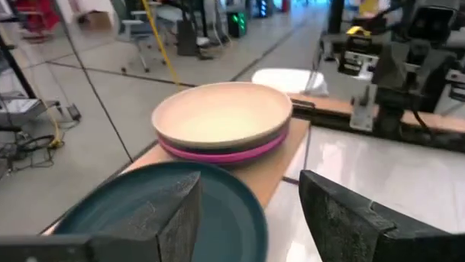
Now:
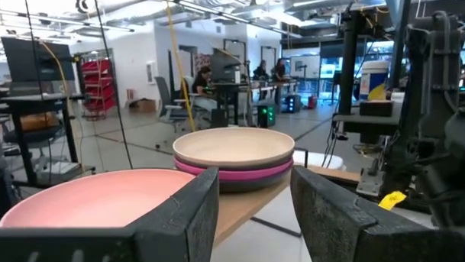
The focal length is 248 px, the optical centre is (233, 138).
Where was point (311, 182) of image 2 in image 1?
on the gripper
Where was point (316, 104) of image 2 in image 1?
[290, 5]
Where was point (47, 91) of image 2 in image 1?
out of view
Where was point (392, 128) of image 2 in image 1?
[384, 48]
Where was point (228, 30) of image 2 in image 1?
out of view
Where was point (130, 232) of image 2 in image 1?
on the gripper
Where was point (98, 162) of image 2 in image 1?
[60, 95]
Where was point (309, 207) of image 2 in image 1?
on the gripper
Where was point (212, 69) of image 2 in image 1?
out of view
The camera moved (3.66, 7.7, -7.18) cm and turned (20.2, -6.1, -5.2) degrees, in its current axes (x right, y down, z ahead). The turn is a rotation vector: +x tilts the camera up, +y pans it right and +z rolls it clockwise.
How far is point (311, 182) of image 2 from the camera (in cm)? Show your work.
Match in image 1: it moves with the camera, so can't triangulate
Estimated depth ≈ 8.6 cm
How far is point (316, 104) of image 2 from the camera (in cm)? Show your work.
Match in image 1: (290, 5)
Lens distortion: small
With the camera's turn undone = (290, 5) rotated by (-20.2, 6.1, 5.2) degrees = (318, 107)
Disparity in y = 107 - 104 = 3 px, too small to triangulate
Estimated depth ≈ 580.4 cm
